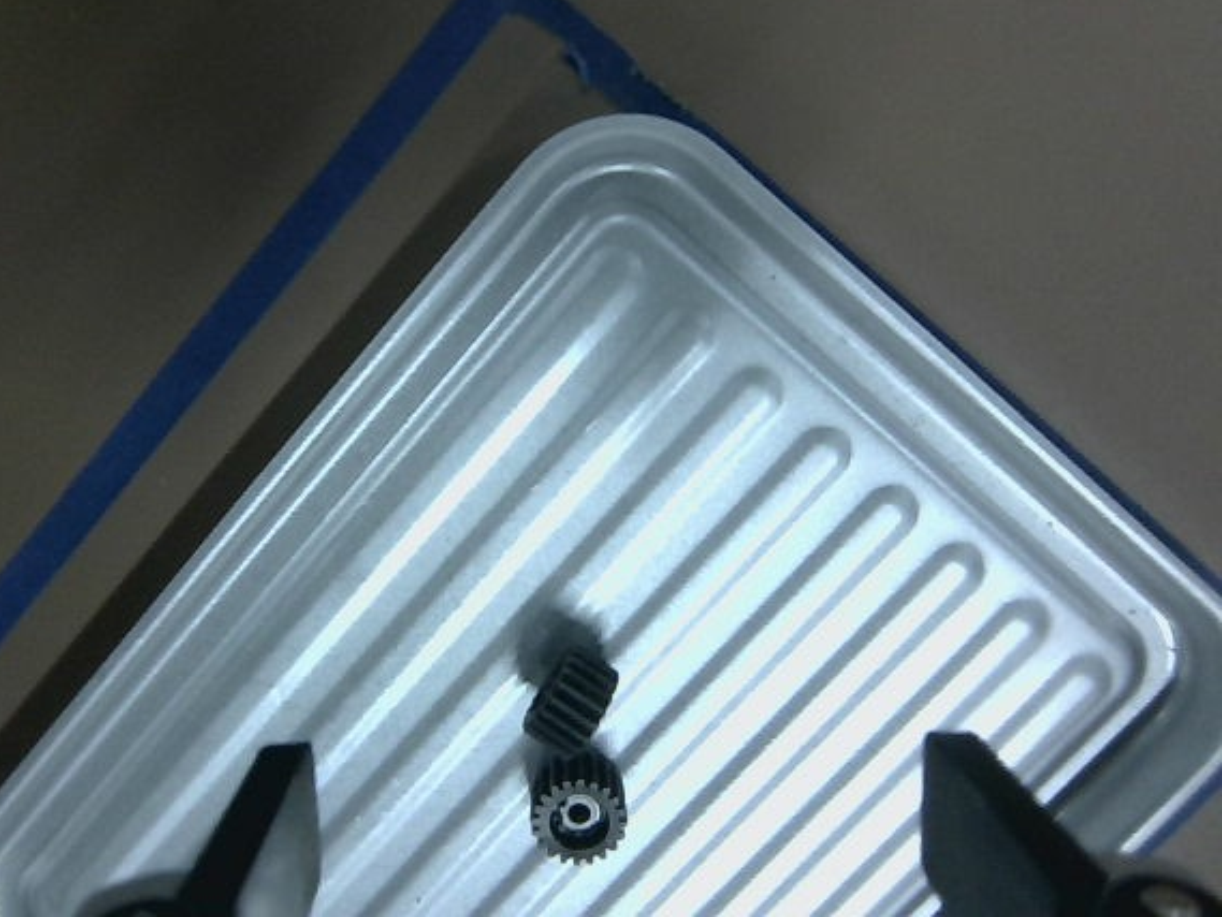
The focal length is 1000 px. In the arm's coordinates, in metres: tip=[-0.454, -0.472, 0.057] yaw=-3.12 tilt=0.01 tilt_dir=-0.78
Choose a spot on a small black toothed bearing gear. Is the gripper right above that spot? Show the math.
Small black toothed bearing gear: at (570, 703)
Spot straight below the gripper: (594, 629)
Error right in the picture ≈ -0.005 m
Error up in the picture ≈ -0.014 m
Picture right, in the arm's axes = (cos(yaw), sin(yaw)) = (cos(-3.12), sin(-3.12)) = (-1.000, -0.022)
Picture up, in the arm's axes = (-sin(yaw), cos(yaw)) = (0.022, -1.000)
Move = error right * picture right + error up * picture up = -0.005 * (-1.000, -0.022) + (-0.014) * (0.022, -1.000) = (0.005, 0.014) m
New position = tip + move = (-0.454, -0.472) + (0.005, 0.014) = (-0.449, -0.458) m
Distance to move = sqrt(0.005^2 + 0.014^2) = 0.015 m
Lined up (within 0.02 m)? 0.015 < 0.02, so yes
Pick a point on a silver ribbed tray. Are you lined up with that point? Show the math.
Silver ribbed tray: at (647, 417)
Spot straight below the gripper: (594, 629)
Error right in the picture ≈ 0.012 m
Error up in the picture ≈ 0.048 m
Picture right, in the arm's axes = (cos(yaw), sin(yaw)) = (cos(-3.12), sin(-3.12)) = (-1.000, -0.022)
Picture up, in the arm's axes = (-sin(yaw), cos(yaw)) = (0.022, -1.000)
Move = error right * picture right + error up * picture up = 0.012 * (-1.000, -0.022) + 0.048 * (0.022, -1.000) = (-0.011, -0.048) m
New position = tip + move = (-0.454, -0.472) + (-0.011, -0.048) = (-0.465, -0.520) m
Distance to move = sqrt((-0.011)^2 + (-0.048)^2) = 0.049 m
Lined up (within 0.02 m)? 0.049 >= 0.02, so no
